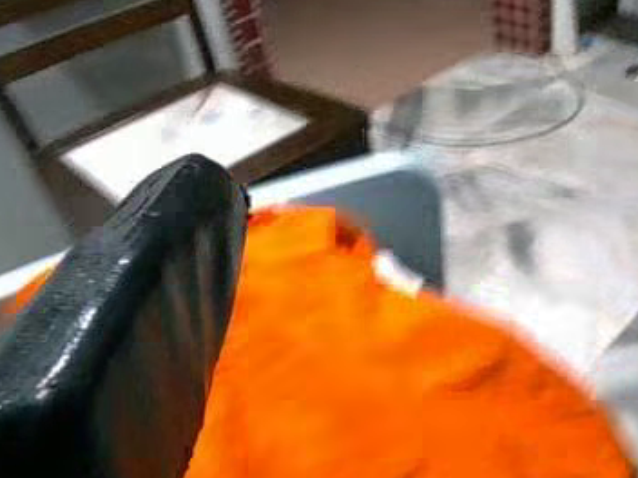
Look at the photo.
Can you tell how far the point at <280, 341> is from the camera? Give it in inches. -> 14.9
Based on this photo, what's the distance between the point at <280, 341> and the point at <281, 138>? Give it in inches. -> 27.0
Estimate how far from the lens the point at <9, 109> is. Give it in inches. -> 45.2
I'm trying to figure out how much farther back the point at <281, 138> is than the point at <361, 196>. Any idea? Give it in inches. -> 19.0
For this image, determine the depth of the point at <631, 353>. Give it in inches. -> 44.2
